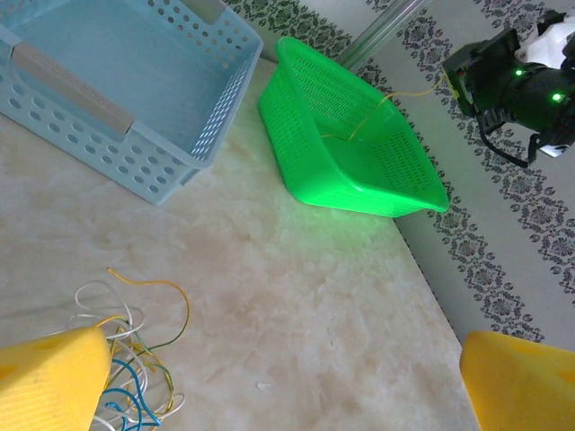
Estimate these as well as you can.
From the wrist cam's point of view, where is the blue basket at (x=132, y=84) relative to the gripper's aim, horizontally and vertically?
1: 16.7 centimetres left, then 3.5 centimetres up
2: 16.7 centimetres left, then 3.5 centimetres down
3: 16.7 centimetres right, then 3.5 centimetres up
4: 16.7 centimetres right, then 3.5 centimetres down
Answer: 1
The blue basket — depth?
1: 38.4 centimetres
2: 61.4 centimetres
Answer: 1
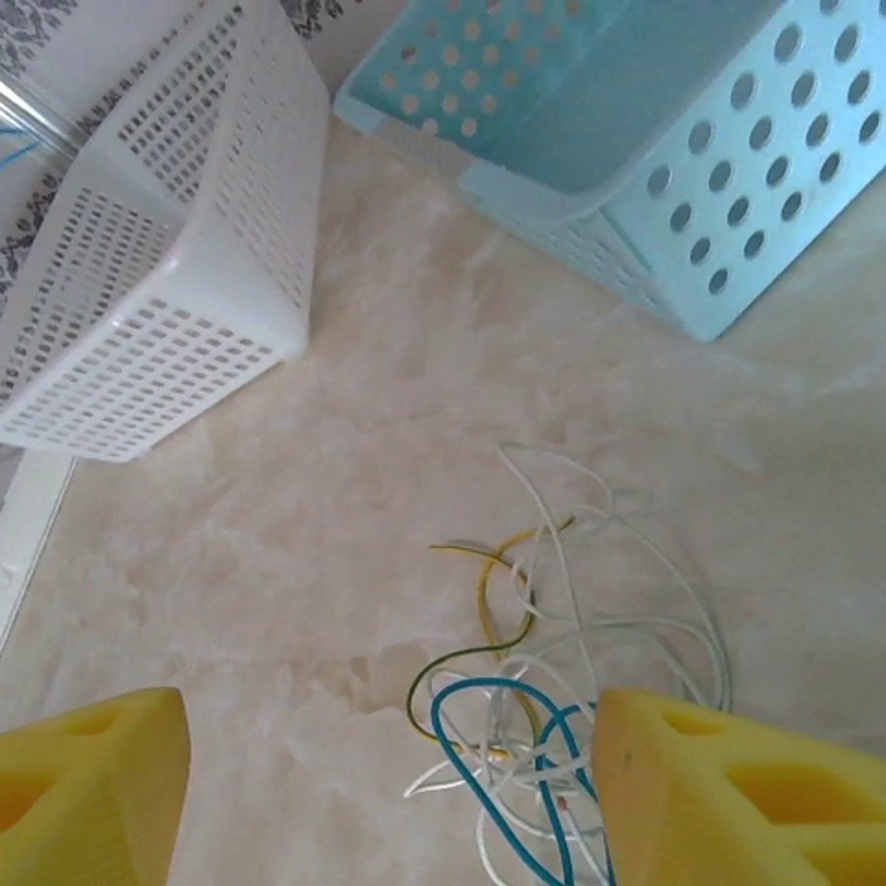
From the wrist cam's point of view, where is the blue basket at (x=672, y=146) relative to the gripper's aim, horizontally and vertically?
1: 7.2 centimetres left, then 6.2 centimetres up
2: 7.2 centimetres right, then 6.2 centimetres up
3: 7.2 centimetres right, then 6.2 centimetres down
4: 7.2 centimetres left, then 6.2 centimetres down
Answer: 2
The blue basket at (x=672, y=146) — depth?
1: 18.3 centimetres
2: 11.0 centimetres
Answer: 1
